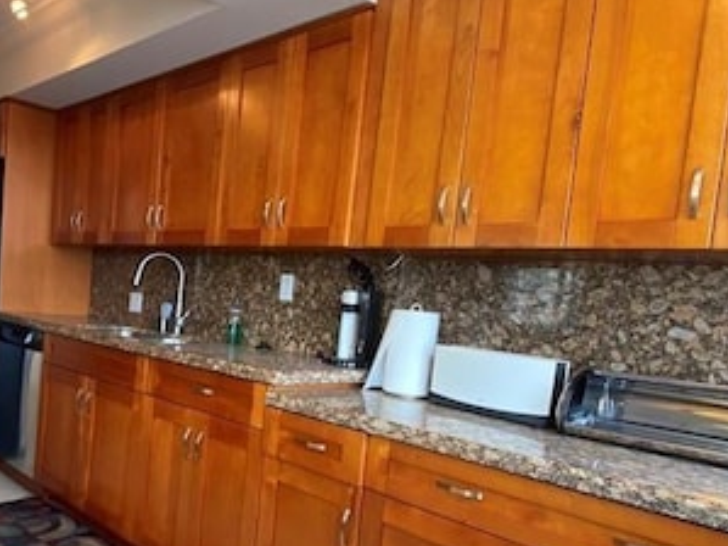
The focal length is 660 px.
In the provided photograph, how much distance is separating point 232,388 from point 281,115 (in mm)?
1099

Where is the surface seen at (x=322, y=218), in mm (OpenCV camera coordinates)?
(-172, -189, 2437)

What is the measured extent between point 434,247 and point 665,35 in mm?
752

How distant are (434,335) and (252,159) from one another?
1075 millimetres

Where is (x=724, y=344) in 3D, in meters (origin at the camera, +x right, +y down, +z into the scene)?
(0.89, 0.20, 1.91)

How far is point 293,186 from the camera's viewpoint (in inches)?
100

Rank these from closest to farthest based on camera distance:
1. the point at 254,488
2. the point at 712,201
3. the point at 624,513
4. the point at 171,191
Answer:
the point at 624,513, the point at 712,201, the point at 254,488, the point at 171,191

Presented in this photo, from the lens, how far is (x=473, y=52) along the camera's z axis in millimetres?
2137

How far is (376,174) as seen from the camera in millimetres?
2302

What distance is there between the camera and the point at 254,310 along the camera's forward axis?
120 inches

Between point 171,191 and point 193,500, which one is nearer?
point 193,500

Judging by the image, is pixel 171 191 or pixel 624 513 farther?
pixel 171 191

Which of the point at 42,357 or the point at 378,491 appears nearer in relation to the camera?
the point at 378,491

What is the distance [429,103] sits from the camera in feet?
7.27

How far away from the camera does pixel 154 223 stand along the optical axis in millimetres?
3130

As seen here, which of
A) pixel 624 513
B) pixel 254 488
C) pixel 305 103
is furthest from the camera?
pixel 305 103

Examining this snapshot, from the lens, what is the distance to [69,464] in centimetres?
287

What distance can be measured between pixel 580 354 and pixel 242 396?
1038mm

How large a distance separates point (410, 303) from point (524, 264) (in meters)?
0.43

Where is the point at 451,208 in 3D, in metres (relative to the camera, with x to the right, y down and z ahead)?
(0.23, -0.18, 2.11)

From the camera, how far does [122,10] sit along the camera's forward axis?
2.85 metres

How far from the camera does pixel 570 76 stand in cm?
195

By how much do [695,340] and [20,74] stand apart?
11.2ft
